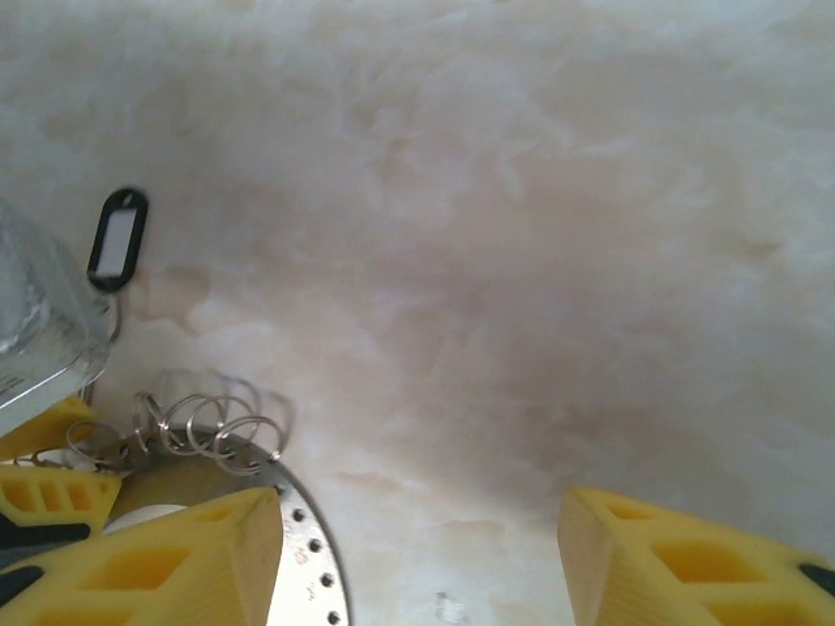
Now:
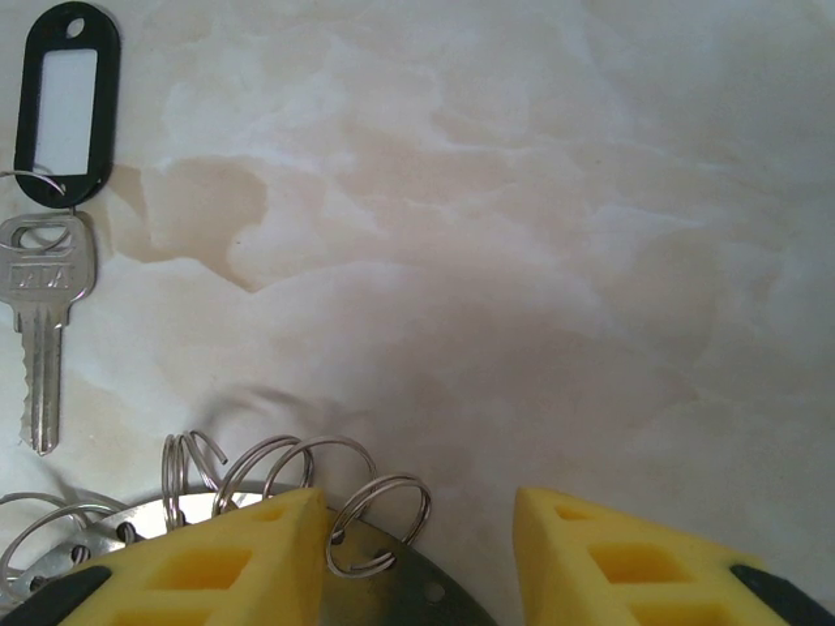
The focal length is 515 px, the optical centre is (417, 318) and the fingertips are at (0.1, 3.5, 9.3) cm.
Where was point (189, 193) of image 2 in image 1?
[171, 285]
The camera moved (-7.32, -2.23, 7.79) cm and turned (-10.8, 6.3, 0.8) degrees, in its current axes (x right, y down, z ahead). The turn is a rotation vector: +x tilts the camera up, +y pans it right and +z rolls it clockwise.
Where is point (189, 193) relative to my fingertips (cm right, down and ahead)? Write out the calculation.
Same point in image 1: (171, 285)
Lens distortion: small
Without the rotation = (171, 285) rotated by (10.8, -6.3, -0.8) degrees = (87, 184)
Parallax in x = 87 - 189 = -102 px
Pixels from centre = 87 - 417 = -330 px
Depth = (focal length * move right - pixels from centre * move ahead) / parallax = (515 * (-7.32) - (-330) * 7.79) / (-102) = (-3769.8 - (-2570.7)) / (-102) = -1199.1 / (-102) = 11.8 cm
Right of the camera = (x - centre x) * depth / focal length = (189 - 417) * 11.8 / 515 = -5.2 cm
Down from the camera = (y - centre y) * depth / focal length = (193 - 318) * 11.8 / 515 = -2.9 cm
Offset = (right, down, depth) - fingertips = (-5.2, -2.9, 11.8) - (0.1, 3.5, 9.3) = (-5.3, -6.4, 2.5) cm
Would closing now pinch that exact spot? no
